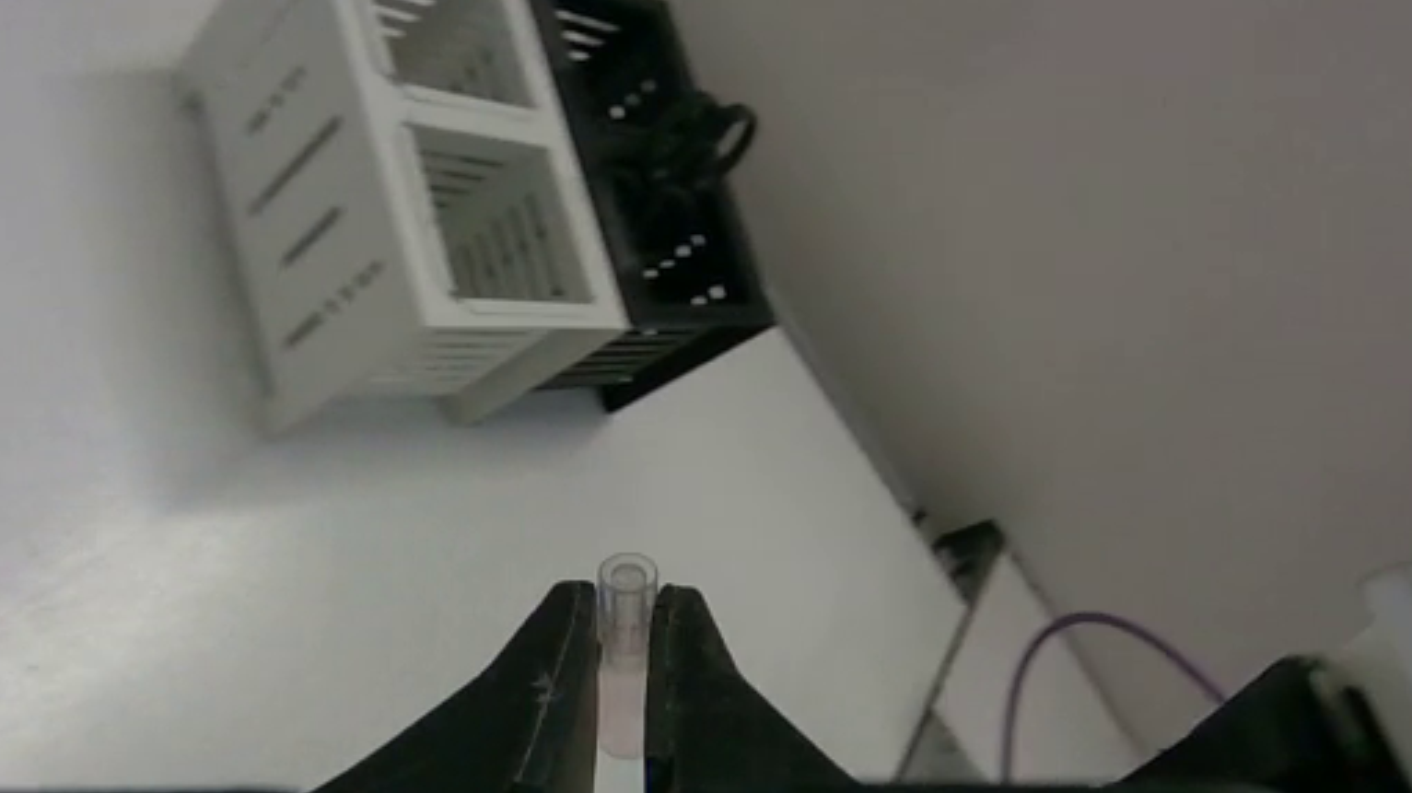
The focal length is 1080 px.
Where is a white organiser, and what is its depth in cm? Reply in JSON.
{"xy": [366, 73], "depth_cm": 40.8}
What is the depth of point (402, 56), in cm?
51.7
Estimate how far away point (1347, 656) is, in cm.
27.6
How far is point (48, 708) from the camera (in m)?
0.381
